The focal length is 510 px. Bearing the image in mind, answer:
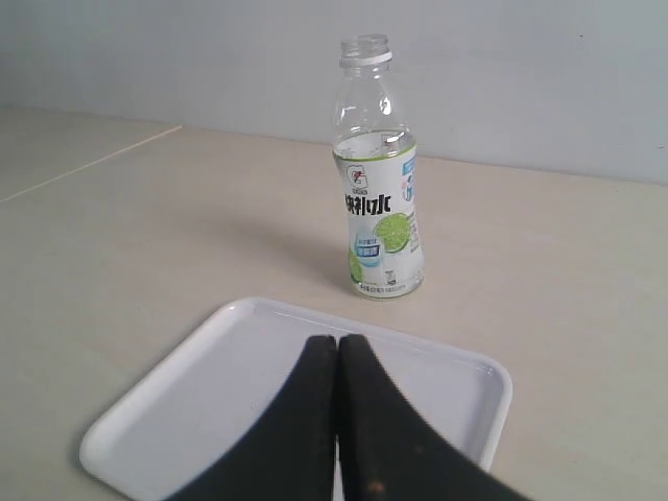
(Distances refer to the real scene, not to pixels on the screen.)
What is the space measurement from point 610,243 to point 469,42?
11.67 inches

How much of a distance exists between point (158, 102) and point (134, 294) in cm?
61.0

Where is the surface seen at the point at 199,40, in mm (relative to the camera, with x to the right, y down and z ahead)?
(-225, -323, 881)

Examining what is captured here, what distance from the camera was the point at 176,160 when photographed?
33.72 inches

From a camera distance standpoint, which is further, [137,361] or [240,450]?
[137,361]

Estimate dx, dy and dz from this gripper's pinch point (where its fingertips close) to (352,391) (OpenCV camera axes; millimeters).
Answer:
(2, -5, -30)

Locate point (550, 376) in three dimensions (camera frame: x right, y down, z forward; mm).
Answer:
(158, 106, 376)

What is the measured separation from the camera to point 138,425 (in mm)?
380

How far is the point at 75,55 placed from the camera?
1.089m

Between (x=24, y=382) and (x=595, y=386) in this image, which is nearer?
(x=595, y=386)

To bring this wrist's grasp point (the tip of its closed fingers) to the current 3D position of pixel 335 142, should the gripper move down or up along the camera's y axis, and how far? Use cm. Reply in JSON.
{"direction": "up", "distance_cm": 10.4}

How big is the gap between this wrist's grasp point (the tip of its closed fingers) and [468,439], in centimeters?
25.2

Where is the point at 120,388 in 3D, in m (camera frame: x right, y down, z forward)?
(-0.170, 0.127, 0.417)

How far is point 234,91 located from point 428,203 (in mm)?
449

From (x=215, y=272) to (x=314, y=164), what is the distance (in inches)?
11.34

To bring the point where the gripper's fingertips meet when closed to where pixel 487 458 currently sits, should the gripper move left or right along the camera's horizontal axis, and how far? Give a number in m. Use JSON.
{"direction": "right", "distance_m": 0.093}

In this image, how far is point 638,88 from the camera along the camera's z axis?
1.867 feet

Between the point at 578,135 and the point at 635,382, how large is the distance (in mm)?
356

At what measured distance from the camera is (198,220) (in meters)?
0.657

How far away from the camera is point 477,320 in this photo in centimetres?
43.5

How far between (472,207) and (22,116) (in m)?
1.110

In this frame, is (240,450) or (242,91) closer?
(240,450)

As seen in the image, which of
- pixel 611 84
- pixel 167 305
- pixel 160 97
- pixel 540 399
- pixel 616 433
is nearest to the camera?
pixel 616 433

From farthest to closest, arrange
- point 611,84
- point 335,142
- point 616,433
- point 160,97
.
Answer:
point 160,97 → point 611,84 → point 335,142 → point 616,433

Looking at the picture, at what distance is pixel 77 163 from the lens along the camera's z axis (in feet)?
2.939

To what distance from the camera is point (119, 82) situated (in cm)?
105.9

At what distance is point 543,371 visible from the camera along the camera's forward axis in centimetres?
38.0
